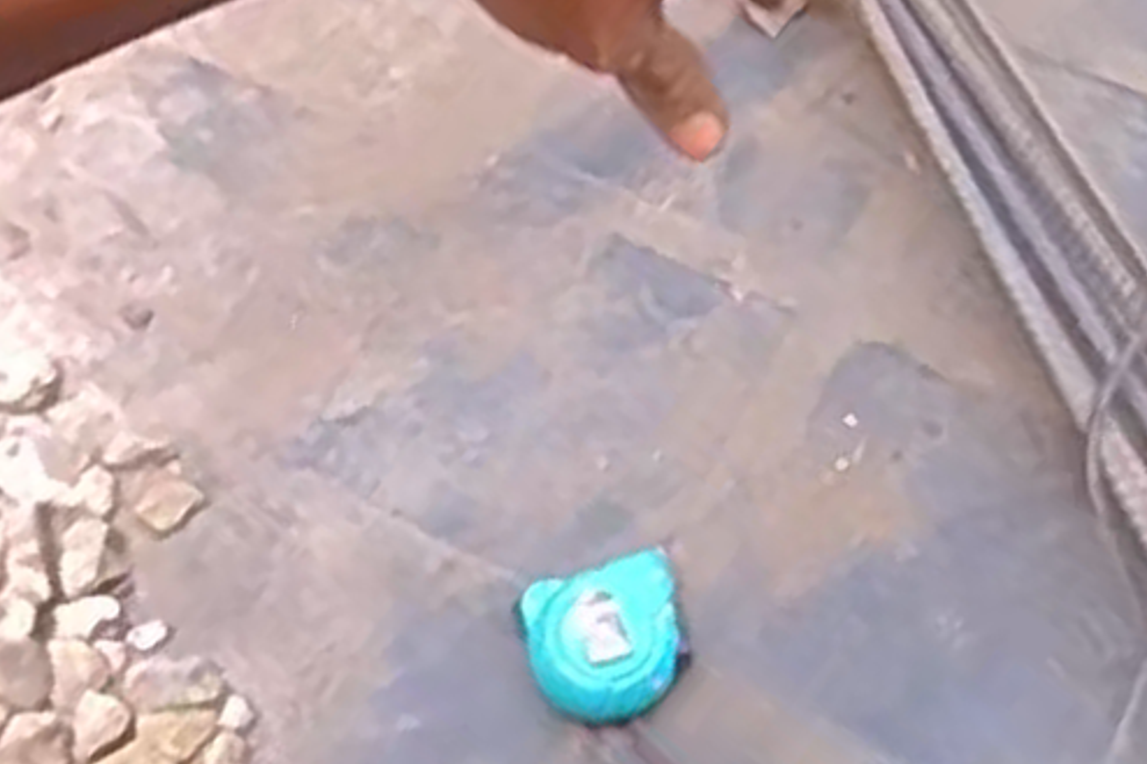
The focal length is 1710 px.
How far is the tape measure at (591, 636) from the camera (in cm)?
78.3
